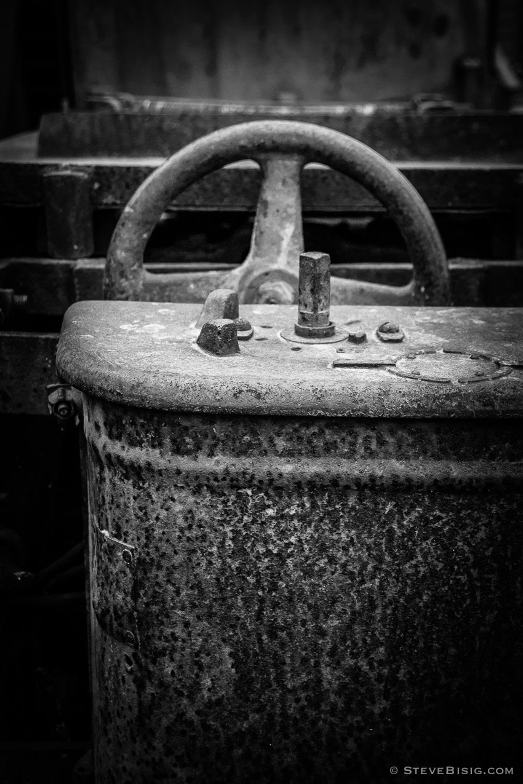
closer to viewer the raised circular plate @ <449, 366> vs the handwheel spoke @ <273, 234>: the raised circular plate
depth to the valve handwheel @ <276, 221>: 1.53 metres
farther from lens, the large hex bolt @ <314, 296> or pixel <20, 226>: pixel <20, 226>
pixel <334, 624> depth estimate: 1.14 metres
